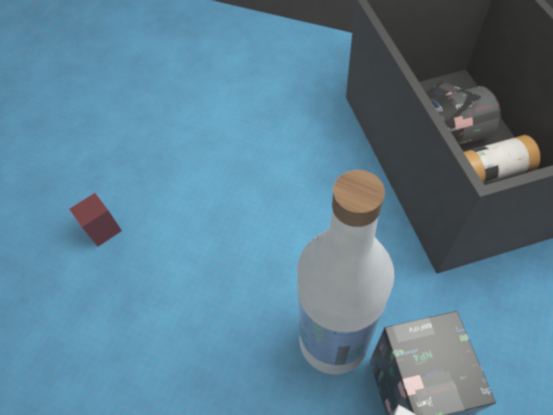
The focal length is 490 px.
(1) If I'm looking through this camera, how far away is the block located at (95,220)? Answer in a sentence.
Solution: The estimated depth of the block located at (95,220) from the camera is 58.2 cm.
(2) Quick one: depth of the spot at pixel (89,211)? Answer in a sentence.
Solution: The range from the camera to the spot at pixel (89,211) is 58.6 cm.
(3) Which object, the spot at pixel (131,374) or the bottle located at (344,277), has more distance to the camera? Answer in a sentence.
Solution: Of the spot at pixel (131,374) and the bottle located at (344,277), the more remote from the camera is the spot at pixel (131,374).
